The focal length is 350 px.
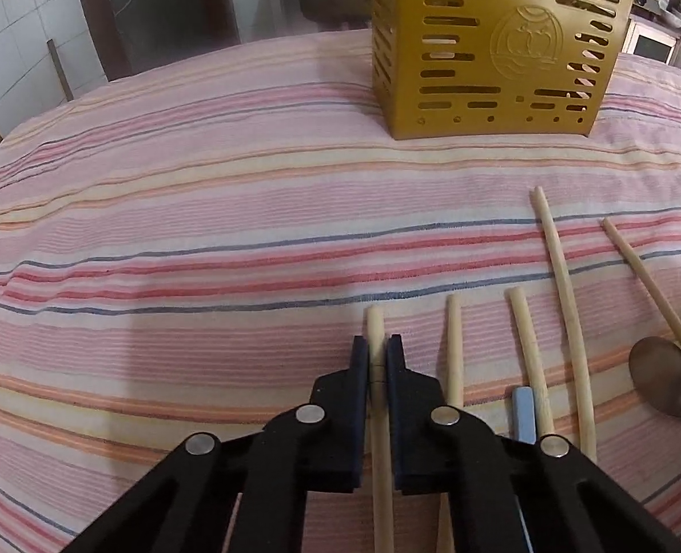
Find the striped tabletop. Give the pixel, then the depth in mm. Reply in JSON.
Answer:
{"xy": [205, 240], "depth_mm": 160}

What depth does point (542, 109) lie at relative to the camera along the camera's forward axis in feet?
0.588

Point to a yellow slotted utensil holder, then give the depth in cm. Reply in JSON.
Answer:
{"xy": [497, 45], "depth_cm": 14.5}

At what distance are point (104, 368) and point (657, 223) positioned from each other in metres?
0.296

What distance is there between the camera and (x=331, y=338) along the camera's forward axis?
0.427ft

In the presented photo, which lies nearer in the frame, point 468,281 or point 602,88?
point 468,281

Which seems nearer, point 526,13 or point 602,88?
point 526,13

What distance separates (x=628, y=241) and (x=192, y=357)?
213 millimetres

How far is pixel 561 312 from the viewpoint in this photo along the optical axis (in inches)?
4.88

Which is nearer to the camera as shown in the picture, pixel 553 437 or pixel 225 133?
pixel 553 437

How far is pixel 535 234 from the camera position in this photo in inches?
5.74

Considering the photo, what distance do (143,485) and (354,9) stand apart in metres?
1.040

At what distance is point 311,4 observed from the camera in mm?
752

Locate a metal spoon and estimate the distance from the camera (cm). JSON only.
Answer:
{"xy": [662, 377], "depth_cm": 10.0}

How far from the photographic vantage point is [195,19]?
1.080m

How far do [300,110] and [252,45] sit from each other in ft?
0.533

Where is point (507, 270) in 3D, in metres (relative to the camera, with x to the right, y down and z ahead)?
(0.070, -0.002, 0.138)

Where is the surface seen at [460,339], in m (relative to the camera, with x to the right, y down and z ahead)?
(0.044, 0.024, 0.124)

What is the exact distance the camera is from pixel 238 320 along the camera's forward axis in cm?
13.7

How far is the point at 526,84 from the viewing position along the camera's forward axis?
16.5 cm
